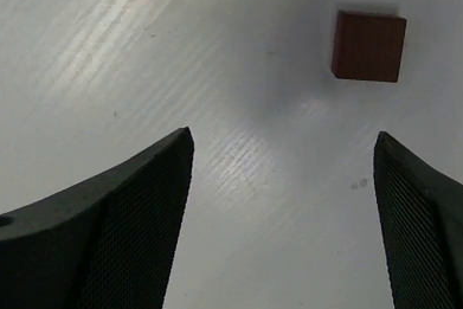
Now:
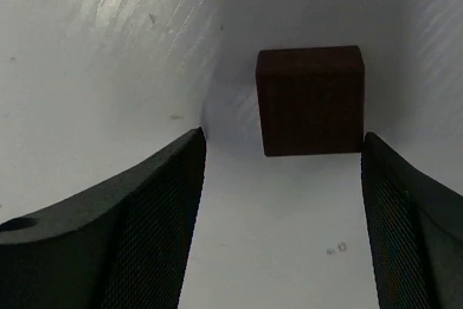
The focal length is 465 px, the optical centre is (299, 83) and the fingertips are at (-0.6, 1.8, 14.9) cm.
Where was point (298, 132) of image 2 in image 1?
[360, 60]
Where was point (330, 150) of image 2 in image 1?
[379, 78]
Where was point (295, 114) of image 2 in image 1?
[362, 47]
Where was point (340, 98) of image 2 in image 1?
[391, 40]
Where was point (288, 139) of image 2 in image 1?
[353, 62]
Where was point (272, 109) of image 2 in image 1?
[346, 38]
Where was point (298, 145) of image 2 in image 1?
[359, 68]
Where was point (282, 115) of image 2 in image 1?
[354, 47]
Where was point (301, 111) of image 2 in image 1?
[366, 45]
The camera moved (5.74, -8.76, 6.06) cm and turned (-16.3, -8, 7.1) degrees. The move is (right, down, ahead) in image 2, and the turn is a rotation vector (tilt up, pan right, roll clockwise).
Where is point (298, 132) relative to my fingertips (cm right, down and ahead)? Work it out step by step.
In image 1: (360, 60)
Lens distortion: small
With the camera's turn undone = (360, 60) rotated by (16.3, 8, -7.1) degrees = (421, -94)
Parallax in y = -94 - 132 = -226 px
Pixels from centre = -94 - 83 = -177 px
Depth = (focal length × move down - pixels from centre × move ahead) / parallax = (465 × (-8.76) - (-177) × 6.06) / (-226) = (-4073.4 - (-1072.62)) / (-226) = -3000.78 / (-226) = 13.3 cm
Right of the camera = (x - centre x) × depth / focal length = (298 - 299) × 13.3 / 465 = 0.0 cm
Down from the camera = (y - centre y) × depth / focal length = (132 - 83) × 13.3 / 465 = 1.4 cm
From the fingertips = (right, down, depth) - fingertips = (0.0, 1.4, 13.3) - (-0.6, 1.8, 14.9) = (0.6, -0.4, -1.6) cm
Between the fingers? maybe
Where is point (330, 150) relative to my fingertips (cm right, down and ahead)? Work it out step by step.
In image 1: (379, 78)
Lens distortion: small
With the camera's turn undone = (379, 78) rotated by (16.3, 8, -7.1) degrees = (444, -76)
Parallax in y = -76 - 150 = -226 px
Pixels from centre = -76 - 83 = -159 px
Depth = (focal length × move down - pixels from centre × move ahead) / parallax = (465 × (-8.76) - (-159) × 6.06) / (-226) = (-4073.4 - (-963.54)) / (-226) = -3109.86 / (-226) = 13.8 cm
Right of the camera = (x - centre x) × depth / focal length = (330 - 299) × 13.8 / 465 = 0.9 cm
Down from the camera = (y - centre y) × depth / focal length = (150 - 83) × 13.8 / 465 = 2.0 cm
From the fingertips = (right, down, depth) - fingertips = (0.9, 2.0, 13.8) - (-0.6, 1.8, 14.9) = (1.5, 0.2, -1.1) cm
Between the fingers? yes
